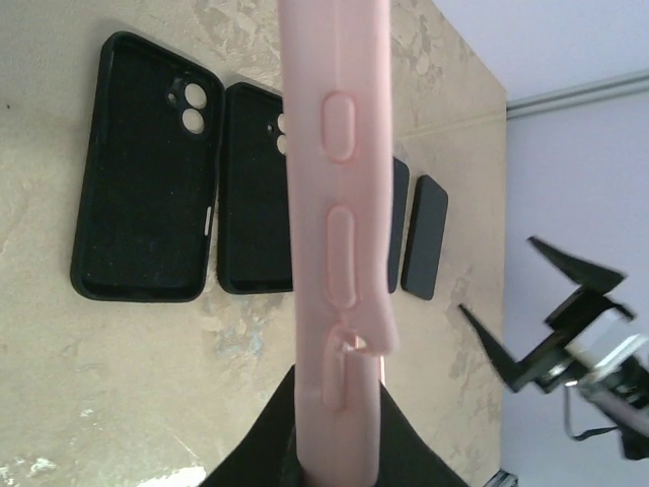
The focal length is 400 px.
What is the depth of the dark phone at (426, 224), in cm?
50.6
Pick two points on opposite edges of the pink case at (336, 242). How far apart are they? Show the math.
Physical size ≈ 1.2 cm
Endpoints: (291, 244), (388, 241)
Size in the image = √((388 − 291)² + (244 − 241)²) = 97 px
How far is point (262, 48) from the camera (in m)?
0.306
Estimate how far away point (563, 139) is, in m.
0.748
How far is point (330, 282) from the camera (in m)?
0.047
